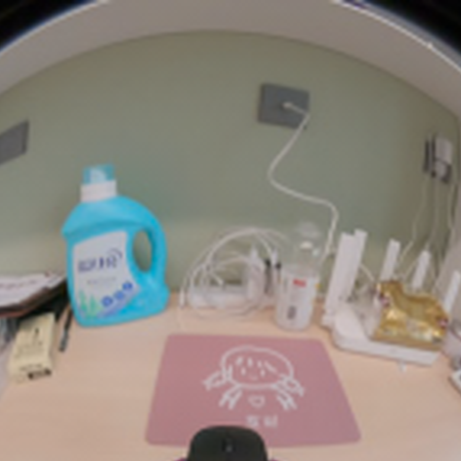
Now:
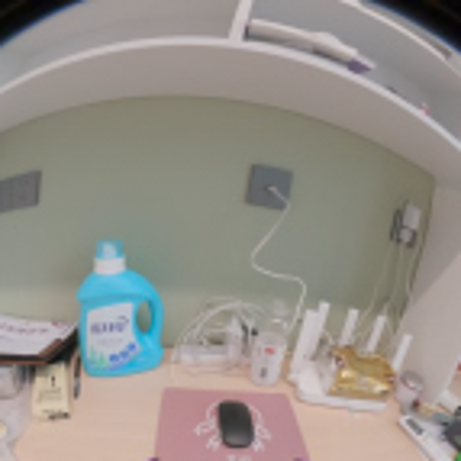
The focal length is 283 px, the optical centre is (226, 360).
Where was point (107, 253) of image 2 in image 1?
[95, 177]
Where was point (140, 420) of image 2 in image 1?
[135, 373]
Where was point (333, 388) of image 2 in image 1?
[379, 331]
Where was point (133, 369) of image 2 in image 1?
[132, 314]
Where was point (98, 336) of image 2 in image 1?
[87, 276]
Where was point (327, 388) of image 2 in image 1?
[370, 332]
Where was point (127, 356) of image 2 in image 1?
[123, 298]
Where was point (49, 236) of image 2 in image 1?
[38, 181]
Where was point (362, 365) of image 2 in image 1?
[410, 305]
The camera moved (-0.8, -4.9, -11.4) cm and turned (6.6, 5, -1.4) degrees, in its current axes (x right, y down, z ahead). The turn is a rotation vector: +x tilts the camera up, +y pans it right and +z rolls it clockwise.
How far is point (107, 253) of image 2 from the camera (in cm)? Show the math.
Match in image 1: (95, 177)
Lens distortion: too large to triangulate
Depth ≈ 44.9 cm
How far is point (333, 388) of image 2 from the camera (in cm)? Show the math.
Match in image 1: (379, 331)
Lens distortion: too large to triangulate
Depth ≈ 54.6 cm
